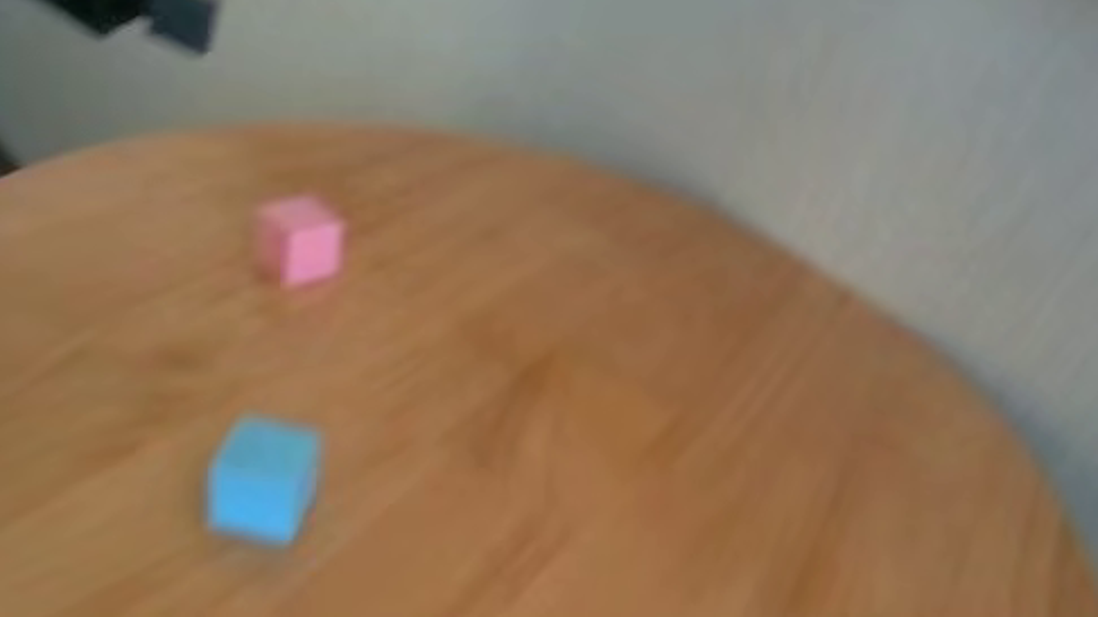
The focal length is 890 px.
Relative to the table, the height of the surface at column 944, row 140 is 11.3 cm.
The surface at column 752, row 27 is 12.0 cm above the table.
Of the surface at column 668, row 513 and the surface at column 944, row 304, the surface at column 944, row 304 is higher.
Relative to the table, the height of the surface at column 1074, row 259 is 8.9 cm.
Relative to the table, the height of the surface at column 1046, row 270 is 7.5 cm.
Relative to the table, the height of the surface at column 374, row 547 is 0.0 cm.
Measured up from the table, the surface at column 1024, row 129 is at 13.8 cm.
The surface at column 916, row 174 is 8.7 cm above the table.
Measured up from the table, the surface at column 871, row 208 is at 5.4 cm.
